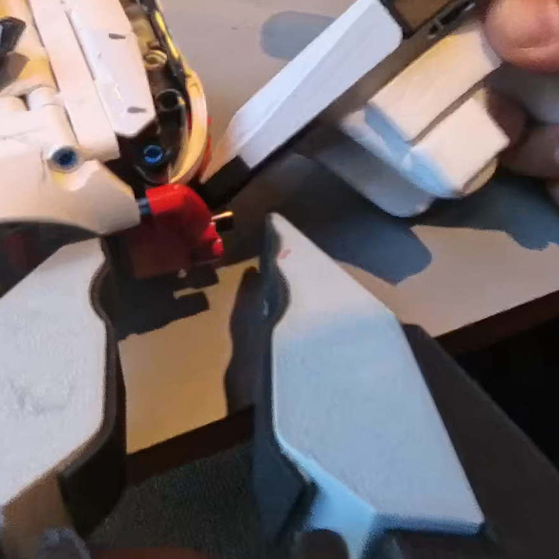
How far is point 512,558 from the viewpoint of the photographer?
0.214ft

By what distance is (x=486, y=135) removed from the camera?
0.485ft

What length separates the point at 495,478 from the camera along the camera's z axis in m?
0.07

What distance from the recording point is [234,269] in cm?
17.0

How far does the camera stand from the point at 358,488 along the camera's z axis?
69 mm

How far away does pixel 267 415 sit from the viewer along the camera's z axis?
77 millimetres

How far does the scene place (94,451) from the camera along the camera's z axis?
0.07 metres

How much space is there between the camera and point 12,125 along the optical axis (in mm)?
102

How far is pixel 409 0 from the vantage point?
130 mm

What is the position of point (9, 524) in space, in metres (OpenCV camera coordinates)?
(-0.034, 0.030, 0.059)
